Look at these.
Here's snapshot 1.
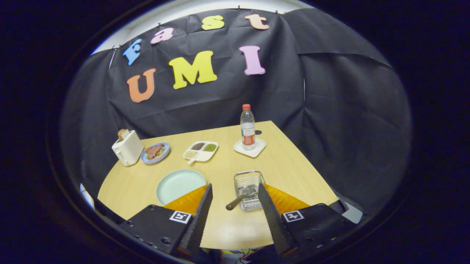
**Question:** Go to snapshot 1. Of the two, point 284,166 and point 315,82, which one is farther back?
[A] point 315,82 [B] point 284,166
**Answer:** A

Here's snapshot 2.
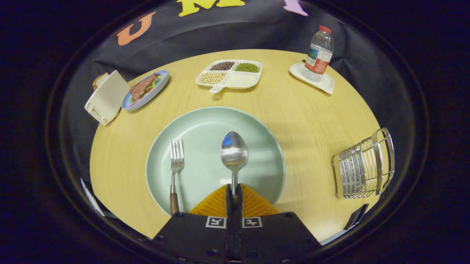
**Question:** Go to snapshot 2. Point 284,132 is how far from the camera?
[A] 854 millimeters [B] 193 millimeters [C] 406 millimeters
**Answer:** B

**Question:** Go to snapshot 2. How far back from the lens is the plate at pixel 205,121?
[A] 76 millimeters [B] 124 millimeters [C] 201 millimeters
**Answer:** C

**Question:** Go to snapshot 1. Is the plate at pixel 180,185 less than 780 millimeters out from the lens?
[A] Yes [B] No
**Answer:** A

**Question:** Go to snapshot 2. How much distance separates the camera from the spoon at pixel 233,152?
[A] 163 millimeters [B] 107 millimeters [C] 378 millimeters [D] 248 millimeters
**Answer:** A

